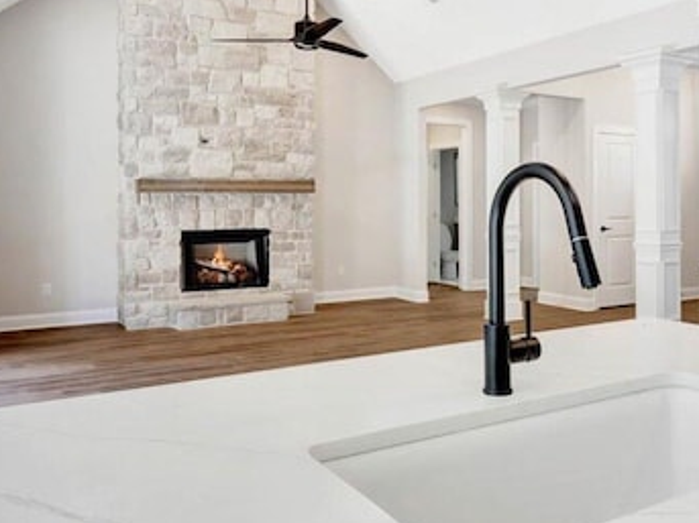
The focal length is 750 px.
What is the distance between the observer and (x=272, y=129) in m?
7.85

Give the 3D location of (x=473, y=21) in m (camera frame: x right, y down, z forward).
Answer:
(1.14, -2.22, 6.69)

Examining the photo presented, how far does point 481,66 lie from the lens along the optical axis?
728 cm

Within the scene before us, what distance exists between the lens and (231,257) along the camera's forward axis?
7.92m

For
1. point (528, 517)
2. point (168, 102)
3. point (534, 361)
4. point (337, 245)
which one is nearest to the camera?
point (528, 517)

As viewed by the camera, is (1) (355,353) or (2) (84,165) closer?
(1) (355,353)

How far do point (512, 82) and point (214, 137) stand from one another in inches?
117

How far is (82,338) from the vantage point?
22.3ft

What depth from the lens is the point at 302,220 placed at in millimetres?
8034

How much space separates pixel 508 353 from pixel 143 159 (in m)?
6.50

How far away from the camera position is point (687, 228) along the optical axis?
8.77 m

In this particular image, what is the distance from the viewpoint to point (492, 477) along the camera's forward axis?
1194 mm

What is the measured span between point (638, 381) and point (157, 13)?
22.5ft

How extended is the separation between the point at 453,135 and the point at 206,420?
10.0 metres

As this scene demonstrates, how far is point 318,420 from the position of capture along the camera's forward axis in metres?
1.17

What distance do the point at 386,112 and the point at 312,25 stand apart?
11.5 ft

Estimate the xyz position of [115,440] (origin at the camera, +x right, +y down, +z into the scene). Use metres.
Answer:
(-0.32, 0.25, 1.11)

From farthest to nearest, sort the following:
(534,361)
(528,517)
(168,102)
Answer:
1. (168,102)
2. (534,361)
3. (528,517)

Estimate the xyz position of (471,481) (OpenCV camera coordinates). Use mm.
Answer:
(192, 340, 1176)

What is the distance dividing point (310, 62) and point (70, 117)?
2407 millimetres

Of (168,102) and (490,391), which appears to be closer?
(490,391)

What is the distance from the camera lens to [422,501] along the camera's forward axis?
114 cm

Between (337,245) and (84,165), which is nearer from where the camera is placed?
(84,165)
